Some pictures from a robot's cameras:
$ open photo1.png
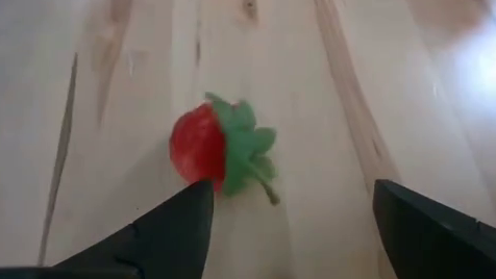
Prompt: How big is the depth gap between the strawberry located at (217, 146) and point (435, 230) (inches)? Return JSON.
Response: {"estimate_in": 2.2}

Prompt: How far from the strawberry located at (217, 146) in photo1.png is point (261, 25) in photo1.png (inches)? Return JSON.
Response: {"estimate_in": 3.2}

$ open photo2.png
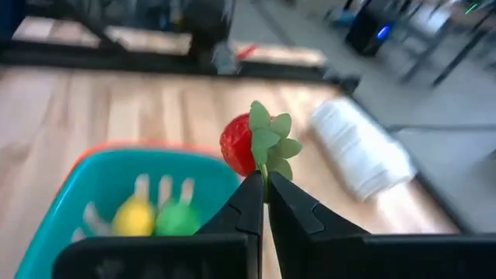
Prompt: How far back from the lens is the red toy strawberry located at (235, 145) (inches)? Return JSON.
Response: {"estimate_in": 5.1}

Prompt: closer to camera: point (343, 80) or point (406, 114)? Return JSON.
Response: {"estimate": "point (343, 80)"}

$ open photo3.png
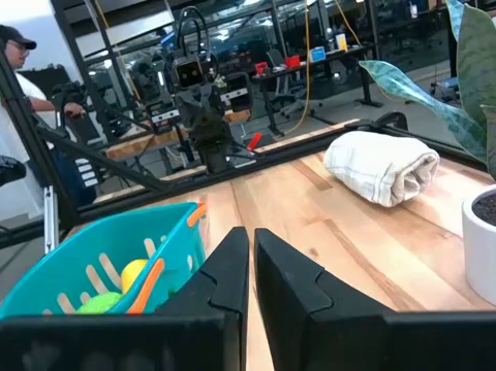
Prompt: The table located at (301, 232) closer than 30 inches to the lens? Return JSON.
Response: {"estimate": true}

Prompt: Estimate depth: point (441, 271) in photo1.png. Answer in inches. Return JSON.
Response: {"estimate_in": 2.8}

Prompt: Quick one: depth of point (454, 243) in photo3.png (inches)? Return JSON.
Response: {"estimate_in": 14.9}

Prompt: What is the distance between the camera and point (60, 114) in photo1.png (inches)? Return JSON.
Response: {"estimate_in": 5.9}

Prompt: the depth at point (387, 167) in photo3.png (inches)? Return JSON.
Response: {"estimate_in": 18.0}

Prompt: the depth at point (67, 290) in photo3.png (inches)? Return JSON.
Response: {"estimate_in": 15.3}

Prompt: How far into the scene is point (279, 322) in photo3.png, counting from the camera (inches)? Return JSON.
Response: {"estimate_in": 3.2}

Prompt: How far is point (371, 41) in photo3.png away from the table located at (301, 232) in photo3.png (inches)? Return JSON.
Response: {"estimate_in": 193.3}

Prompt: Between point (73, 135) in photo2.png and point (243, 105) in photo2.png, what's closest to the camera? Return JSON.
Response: {"estimate": "point (73, 135) in photo2.png"}

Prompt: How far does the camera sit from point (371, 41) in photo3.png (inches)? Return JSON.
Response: {"estimate_in": 183.4}

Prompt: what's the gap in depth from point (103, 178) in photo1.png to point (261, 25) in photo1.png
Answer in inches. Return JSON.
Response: {"estimate_in": 1.6}

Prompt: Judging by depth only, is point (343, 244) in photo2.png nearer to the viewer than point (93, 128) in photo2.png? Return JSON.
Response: {"estimate": true}

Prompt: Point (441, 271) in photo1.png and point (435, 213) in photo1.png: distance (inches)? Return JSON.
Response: {"estimate_in": 0.5}

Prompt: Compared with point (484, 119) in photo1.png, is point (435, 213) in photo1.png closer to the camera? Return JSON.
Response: {"estimate": true}

